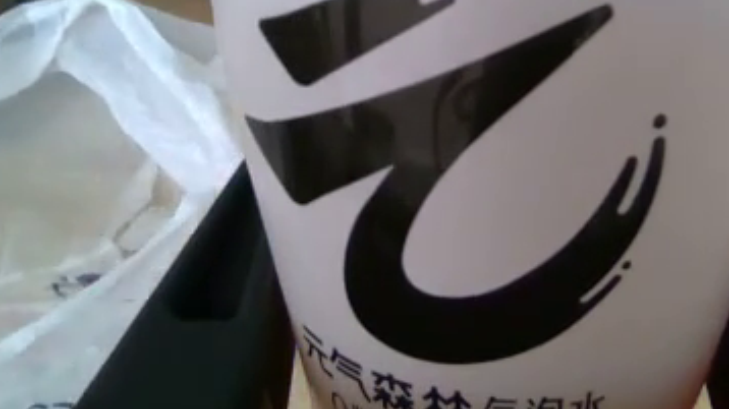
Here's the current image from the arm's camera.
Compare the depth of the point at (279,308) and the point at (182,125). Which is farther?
The point at (182,125).
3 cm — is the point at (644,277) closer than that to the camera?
No
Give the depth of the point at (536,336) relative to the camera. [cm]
Approximately 7.0 cm.
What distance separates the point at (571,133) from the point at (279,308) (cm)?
The distance is about 4.6 cm.
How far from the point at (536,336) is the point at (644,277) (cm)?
It comes to 1.3 cm.
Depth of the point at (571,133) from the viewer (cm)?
Close to 5.9 cm.
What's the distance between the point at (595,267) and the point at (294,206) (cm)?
I get 3.2 cm.
